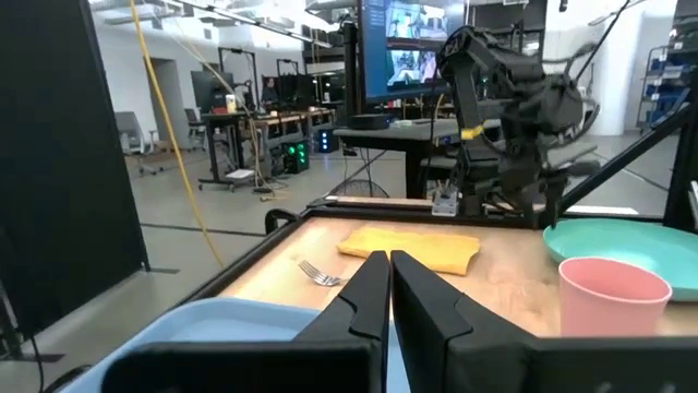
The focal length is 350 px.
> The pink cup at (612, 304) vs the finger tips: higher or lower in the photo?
Lower.
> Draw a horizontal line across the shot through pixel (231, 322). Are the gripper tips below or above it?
Above.
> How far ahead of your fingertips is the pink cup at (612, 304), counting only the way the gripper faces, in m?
0.144 m.
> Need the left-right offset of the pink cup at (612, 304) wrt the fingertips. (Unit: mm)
Right: 202 mm.
